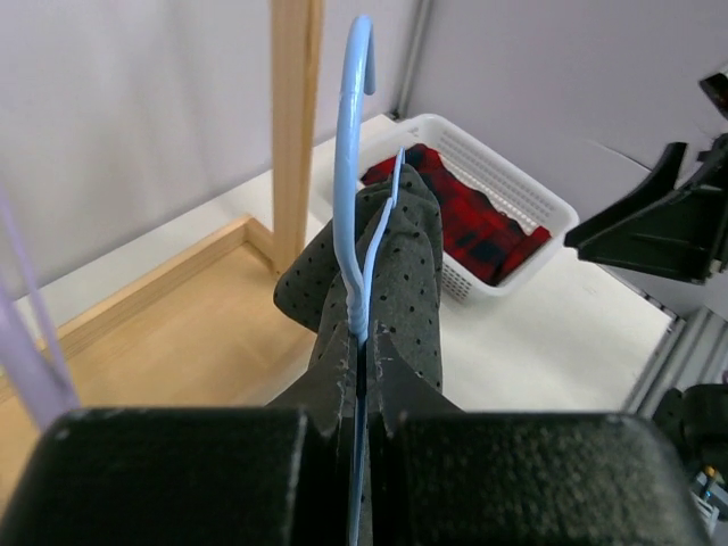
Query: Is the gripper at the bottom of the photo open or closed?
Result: It looks closed, with its fingers together around the blue hanger.
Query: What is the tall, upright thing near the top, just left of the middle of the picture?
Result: It is a light-coloured wooden post.
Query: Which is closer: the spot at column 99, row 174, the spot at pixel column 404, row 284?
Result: the spot at pixel column 404, row 284
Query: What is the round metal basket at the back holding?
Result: The basket is white plastic and not round; it holds checked cloth.
